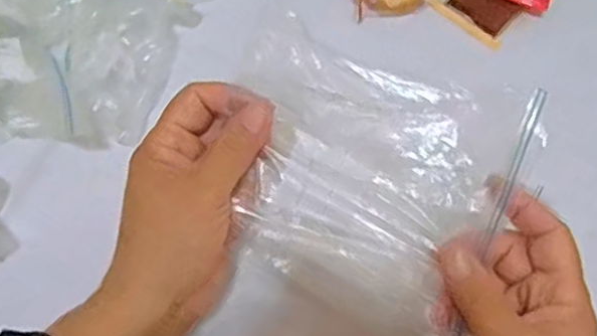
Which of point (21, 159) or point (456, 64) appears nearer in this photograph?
point (21, 159)

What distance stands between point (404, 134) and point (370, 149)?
18mm

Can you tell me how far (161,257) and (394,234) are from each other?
110 mm

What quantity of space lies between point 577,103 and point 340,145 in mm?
237

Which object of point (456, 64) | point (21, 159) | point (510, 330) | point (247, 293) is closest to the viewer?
point (510, 330)

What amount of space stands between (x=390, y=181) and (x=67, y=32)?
0.827 ft

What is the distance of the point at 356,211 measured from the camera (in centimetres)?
31.0

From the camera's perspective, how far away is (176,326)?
311mm

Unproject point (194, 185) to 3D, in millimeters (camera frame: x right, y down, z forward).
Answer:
(-47, 8, 294)

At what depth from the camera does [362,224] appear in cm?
31.1

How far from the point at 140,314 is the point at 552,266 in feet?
0.623

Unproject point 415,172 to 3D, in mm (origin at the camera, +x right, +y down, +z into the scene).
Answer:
(56, 2, 299)

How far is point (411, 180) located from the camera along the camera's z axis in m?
0.300

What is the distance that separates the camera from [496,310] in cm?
28.4

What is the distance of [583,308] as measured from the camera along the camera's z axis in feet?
0.920

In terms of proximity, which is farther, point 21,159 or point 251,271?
point 21,159

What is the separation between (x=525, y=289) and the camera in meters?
0.303

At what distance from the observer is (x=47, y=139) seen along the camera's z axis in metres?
0.426

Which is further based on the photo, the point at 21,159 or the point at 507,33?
the point at 507,33

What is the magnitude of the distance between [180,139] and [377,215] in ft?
0.341

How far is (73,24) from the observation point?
0.427 meters

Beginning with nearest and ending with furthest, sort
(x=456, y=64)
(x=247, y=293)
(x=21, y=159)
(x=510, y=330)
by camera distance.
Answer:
1. (x=510, y=330)
2. (x=247, y=293)
3. (x=21, y=159)
4. (x=456, y=64)

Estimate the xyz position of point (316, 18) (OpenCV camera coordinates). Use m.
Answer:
(0.014, -0.116, 0.483)
